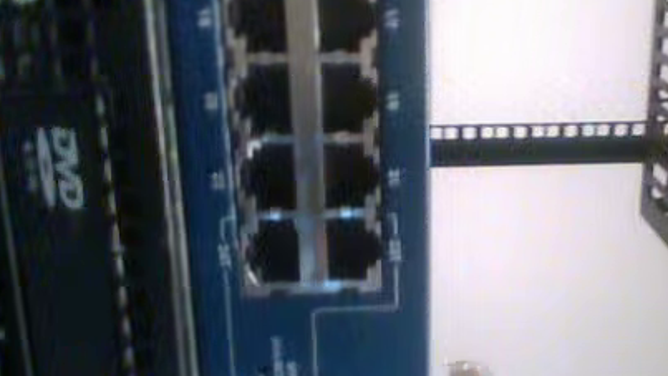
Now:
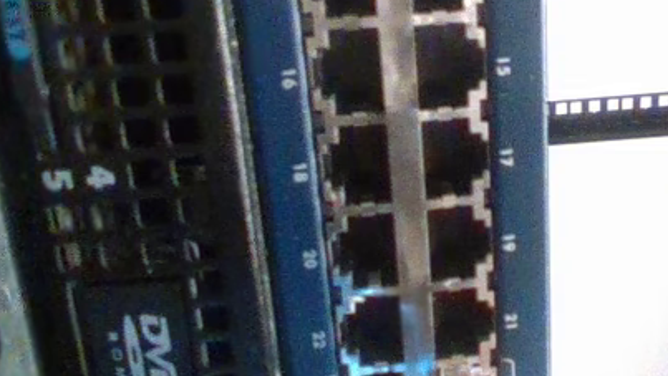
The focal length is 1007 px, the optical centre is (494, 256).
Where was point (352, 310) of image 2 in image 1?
[249, 155]
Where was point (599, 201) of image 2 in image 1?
[585, 248]
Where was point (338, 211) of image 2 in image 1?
[239, 59]
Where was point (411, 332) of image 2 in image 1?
[304, 181]
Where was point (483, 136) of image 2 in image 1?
[372, 0]
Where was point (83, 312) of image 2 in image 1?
[2, 121]
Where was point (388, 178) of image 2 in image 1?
[286, 32]
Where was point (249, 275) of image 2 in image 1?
[152, 101]
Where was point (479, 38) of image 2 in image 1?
out of view
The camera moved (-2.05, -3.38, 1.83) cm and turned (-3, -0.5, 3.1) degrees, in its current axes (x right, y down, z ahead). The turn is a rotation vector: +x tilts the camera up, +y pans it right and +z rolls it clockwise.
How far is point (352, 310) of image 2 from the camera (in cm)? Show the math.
In image 1: (249, 155)
Lens distortion: small
Corrected for the turn = (249, 155) rotated by (3, 0.5, -3.1) degrees = (250, 115)
Disparity in y = 115 - 310 = -195 px
Pixels from centre = 115 - 256 = -141 px
Depth = (focal length × move down - pixels from centre × move ahead) / disparity = (1007 × (-3.38) - (-141) × 1.83) / (-195) = (-3403.66 - (-258.03)) / (-195) = -3145.63 / (-195) = 16.1 cm
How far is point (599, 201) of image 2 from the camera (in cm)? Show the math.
In image 1: (585, 248)
Lens distortion: small
Corrected for the turn = (585, 248) rotated by (3, 0.5, -3.1) degrees = (592, 190)
Disparity in y = 190 - 201 = -11 px
Pixels from centre = 190 - 256 = -66 px
Depth = (focal length × move down - pixels from centre × move ahead) / disparity = (1007 × (-3.38) - (-66) × 1.83) / (-11) = (-3403.66 - (-120.78)) / (-11) = -3282.88 / (-11) = 298.4 cm
